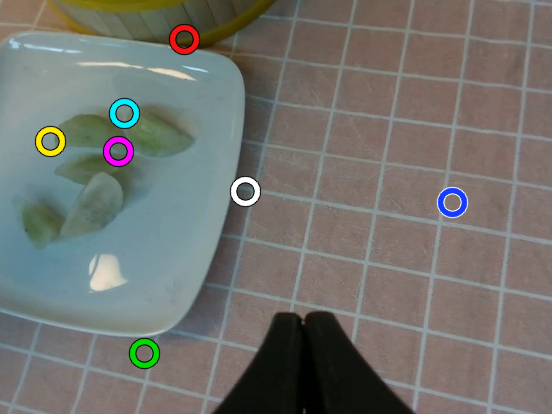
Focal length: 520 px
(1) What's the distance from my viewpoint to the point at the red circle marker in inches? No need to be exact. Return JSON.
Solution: {"answer_in": 18}
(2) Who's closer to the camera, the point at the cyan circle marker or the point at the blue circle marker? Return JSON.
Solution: {"answer": "point at the blue circle marker"}
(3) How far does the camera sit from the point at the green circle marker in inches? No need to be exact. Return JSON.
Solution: {"answer_in": 15}
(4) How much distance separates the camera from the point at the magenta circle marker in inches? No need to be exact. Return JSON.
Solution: {"answer_in": 17}
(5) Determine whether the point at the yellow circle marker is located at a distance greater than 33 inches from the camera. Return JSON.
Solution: {"answer": false}
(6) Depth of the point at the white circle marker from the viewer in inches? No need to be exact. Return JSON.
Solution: {"answer_in": 16}
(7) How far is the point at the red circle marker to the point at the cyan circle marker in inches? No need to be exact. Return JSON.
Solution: {"answer_in": 3}
